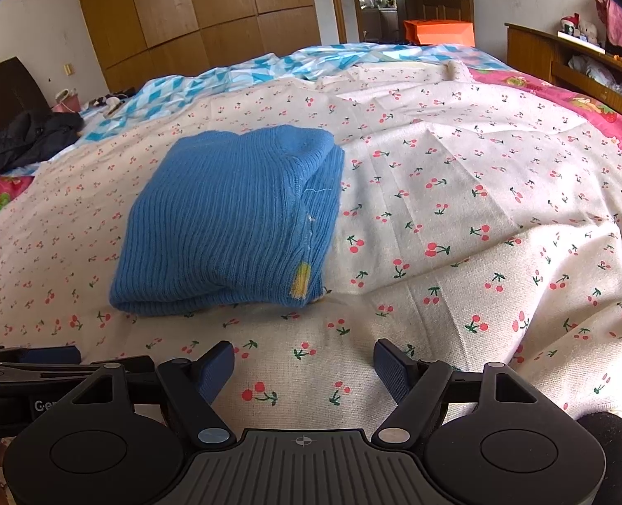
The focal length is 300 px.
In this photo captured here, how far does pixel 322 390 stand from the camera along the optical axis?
148mm

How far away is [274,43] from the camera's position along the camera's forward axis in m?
1.853

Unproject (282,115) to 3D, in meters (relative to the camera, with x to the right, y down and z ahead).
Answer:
(-0.042, -0.211, 0.437)

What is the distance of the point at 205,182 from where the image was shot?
0.232 metres

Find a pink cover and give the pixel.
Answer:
(583, 102)

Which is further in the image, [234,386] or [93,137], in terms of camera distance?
[93,137]

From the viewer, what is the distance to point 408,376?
0.091 metres

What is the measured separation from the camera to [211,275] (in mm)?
176

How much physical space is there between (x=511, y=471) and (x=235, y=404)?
137 mm

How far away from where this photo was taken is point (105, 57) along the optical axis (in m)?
1.590

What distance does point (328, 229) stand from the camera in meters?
0.211

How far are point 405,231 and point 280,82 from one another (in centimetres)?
50.0

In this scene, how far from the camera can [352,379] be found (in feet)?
0.485

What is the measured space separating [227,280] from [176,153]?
0.184 metres

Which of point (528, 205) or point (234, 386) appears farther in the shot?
point (528, 205)

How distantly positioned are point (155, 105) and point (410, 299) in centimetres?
90.6

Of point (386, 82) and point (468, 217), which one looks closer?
point (468, 217)

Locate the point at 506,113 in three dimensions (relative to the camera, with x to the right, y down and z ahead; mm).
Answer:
(289, -211, 356)
